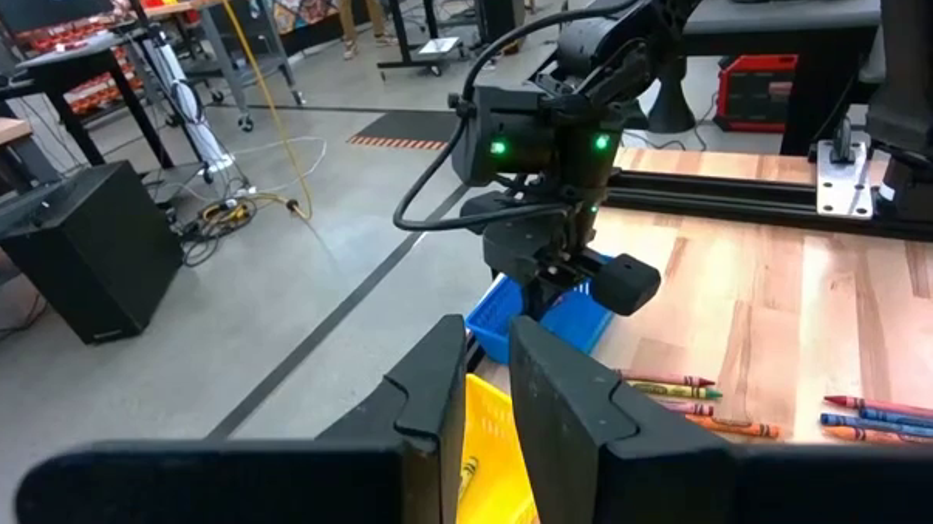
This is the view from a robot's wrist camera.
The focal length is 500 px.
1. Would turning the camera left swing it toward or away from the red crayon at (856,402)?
Away from.
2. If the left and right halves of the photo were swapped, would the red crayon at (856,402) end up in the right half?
No.
